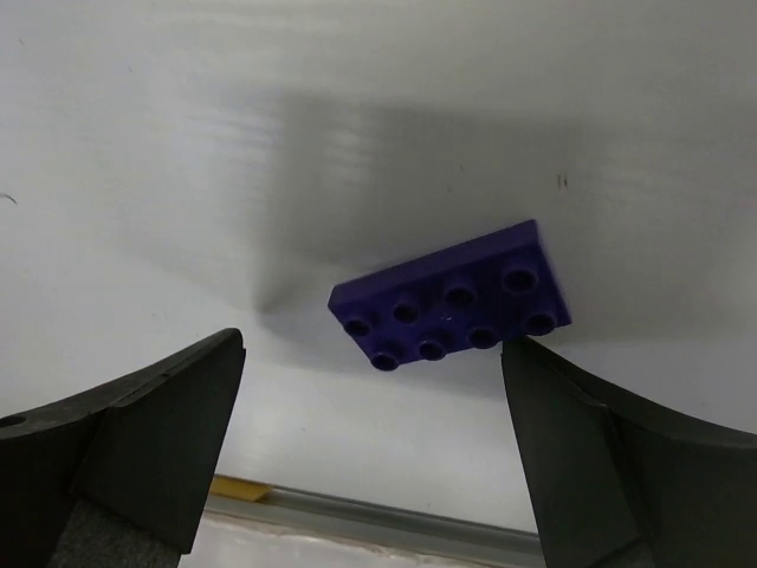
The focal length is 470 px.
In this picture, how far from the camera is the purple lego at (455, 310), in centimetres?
about 12.8cm
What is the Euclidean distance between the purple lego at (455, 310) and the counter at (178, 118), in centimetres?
about 8.8cm
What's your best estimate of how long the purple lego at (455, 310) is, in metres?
about 0.062m
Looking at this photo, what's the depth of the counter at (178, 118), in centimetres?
about 11.6cm
